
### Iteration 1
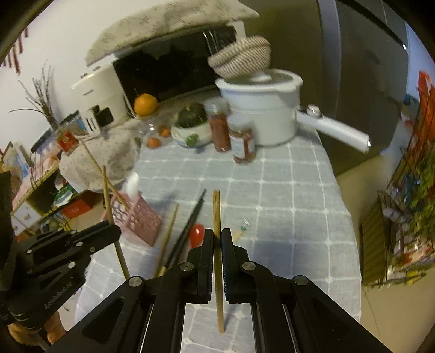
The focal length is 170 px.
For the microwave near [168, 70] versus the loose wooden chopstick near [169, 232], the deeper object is the microwave.
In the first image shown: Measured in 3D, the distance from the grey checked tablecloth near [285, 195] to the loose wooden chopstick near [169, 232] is 260 mm.

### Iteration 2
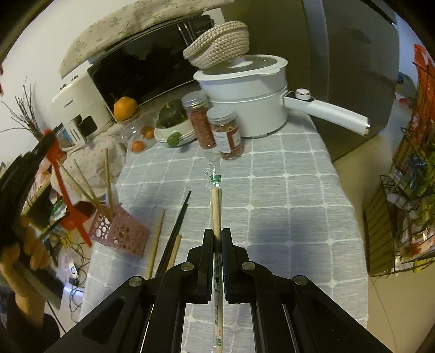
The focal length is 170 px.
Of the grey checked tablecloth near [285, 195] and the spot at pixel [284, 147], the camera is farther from the spot at pixel [284, 147].

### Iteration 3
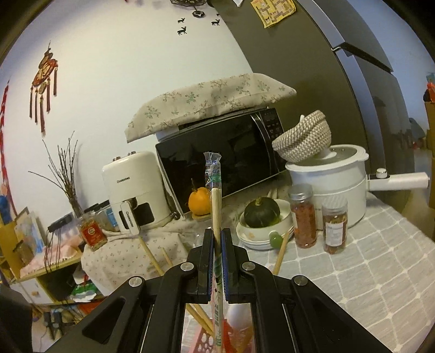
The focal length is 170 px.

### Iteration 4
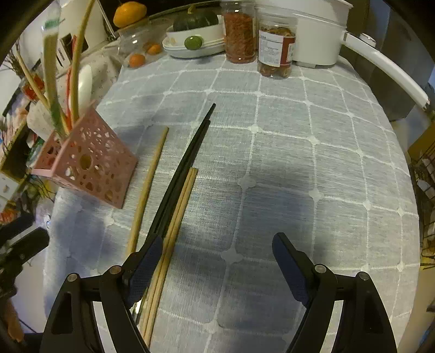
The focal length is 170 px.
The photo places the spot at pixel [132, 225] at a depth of 157 mm.
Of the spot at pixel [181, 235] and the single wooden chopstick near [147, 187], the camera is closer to the spot at pixel [181, 235].

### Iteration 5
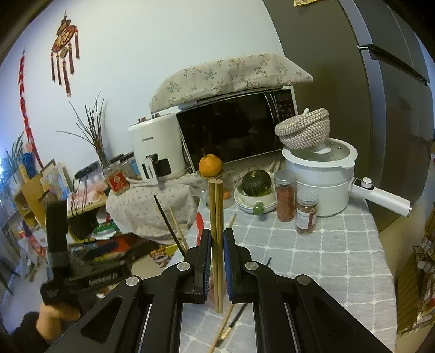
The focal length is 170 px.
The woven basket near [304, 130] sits 383 mm from the camera.
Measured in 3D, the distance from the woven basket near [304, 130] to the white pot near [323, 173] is 122 mm.
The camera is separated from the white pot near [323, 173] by 352 mm.
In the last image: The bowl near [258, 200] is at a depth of 487 mm.
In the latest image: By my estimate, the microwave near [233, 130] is 603 mm from the camera.
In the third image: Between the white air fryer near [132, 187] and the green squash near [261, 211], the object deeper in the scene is the white air fryer.
